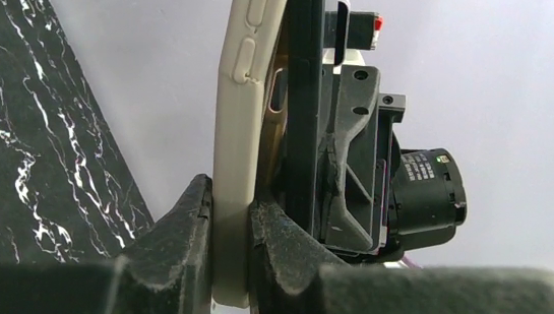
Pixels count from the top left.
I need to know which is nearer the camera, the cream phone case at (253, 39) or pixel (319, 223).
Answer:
cream phone case at (253, 39)
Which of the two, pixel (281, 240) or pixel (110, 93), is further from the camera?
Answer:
pixel (110, 93)
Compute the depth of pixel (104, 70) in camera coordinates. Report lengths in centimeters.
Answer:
72
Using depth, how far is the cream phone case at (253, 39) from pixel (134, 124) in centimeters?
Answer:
68
